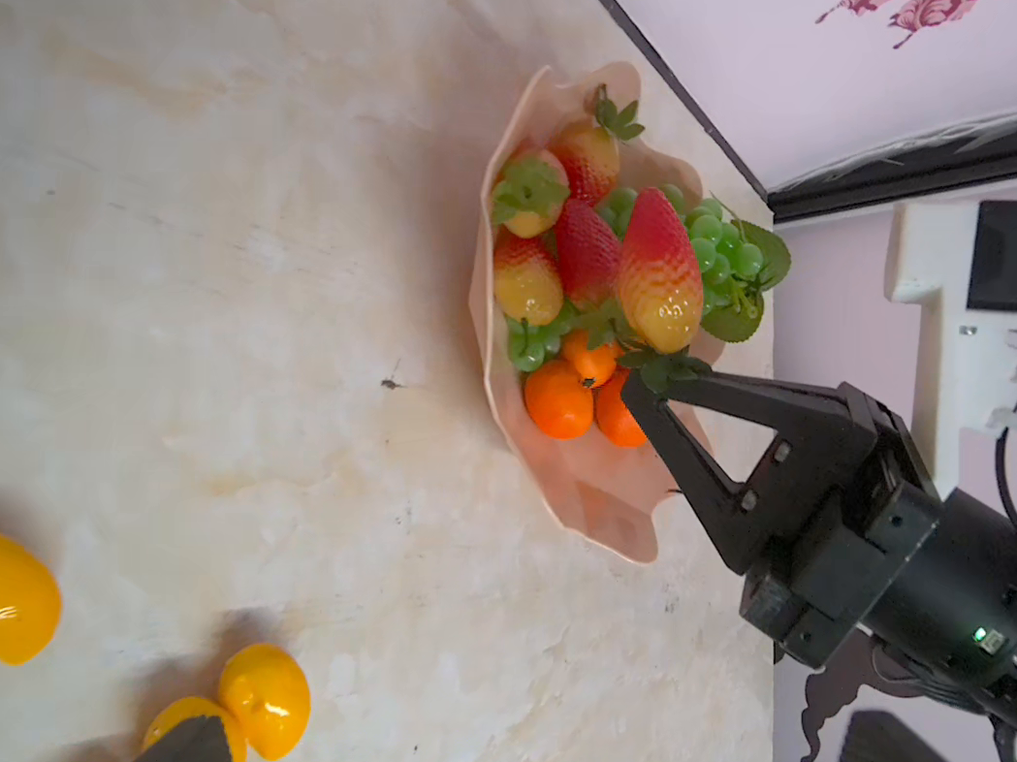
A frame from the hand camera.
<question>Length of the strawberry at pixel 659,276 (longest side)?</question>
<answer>5.6 centimetres</answer>
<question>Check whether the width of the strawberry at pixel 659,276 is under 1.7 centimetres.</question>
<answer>No</answer>
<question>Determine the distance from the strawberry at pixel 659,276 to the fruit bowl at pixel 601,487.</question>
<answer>17.0 centimetres</answer>
